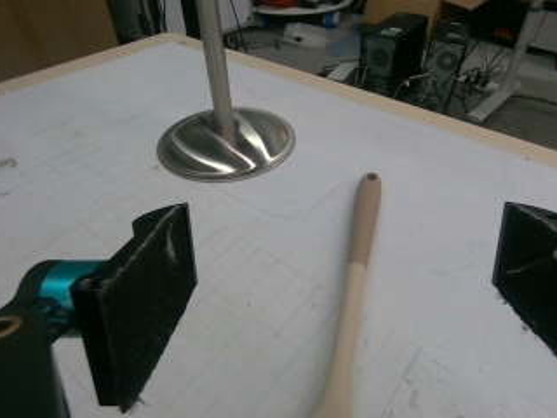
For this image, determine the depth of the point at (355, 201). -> 32.4 centimeters
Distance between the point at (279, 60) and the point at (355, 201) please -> 226.9 centimeters
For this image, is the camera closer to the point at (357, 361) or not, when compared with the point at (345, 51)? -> yep
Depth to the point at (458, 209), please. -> 32.1 centimeters
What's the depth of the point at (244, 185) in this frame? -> 36.1 centimeters
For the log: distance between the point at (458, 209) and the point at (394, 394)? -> 17.8 centimeters
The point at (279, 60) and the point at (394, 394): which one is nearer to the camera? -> the point at (394, 394)
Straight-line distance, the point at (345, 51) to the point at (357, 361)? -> 253.6 centimeters
